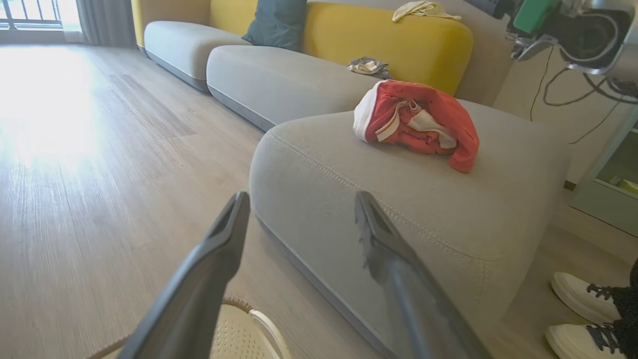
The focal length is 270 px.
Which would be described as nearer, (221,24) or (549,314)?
(549,314)

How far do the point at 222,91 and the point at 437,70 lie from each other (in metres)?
1.125

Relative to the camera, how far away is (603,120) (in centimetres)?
124.8

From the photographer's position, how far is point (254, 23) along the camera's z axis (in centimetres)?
174.1

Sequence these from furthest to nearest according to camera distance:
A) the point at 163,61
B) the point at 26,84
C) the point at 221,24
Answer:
the point at 221,24, the point at 163,61, the point at 26,84

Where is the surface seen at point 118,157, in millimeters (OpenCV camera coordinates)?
(-766, -84, 981)

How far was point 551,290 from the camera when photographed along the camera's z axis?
829mm

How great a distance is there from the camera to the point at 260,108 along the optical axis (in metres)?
1.269

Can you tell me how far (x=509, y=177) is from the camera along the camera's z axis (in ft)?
1.747

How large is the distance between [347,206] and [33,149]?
1.224 metres

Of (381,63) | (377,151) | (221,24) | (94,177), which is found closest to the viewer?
(377,151)

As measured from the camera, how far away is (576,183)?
138.6 cm

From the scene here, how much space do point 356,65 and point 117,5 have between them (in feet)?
9.135

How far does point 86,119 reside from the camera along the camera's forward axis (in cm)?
119.0

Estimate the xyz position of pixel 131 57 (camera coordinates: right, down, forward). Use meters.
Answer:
(-1.686, -1.097, 2.256)

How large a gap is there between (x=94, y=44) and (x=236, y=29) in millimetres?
1623

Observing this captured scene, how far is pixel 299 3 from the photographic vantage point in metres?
1.586

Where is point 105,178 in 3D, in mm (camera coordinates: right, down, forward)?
(-726, -4, 874)

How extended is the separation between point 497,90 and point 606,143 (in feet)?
1.833

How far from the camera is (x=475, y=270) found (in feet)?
1.220

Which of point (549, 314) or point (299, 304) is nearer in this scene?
point (299, 304)

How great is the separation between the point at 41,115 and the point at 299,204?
1427 millimetres
